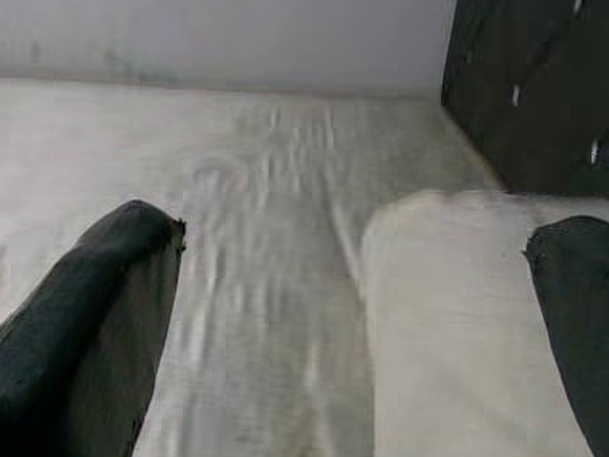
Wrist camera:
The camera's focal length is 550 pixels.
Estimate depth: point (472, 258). 22.7 inches
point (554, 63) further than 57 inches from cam No
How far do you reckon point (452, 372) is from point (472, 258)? 6.2 inches
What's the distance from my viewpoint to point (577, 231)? 3.7 inches
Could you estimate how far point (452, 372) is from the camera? 17.9 inches
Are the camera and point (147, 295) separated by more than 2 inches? Yes
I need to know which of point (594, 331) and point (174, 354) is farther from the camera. Point (174, 354)
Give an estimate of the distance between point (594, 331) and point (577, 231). 0.7 inches
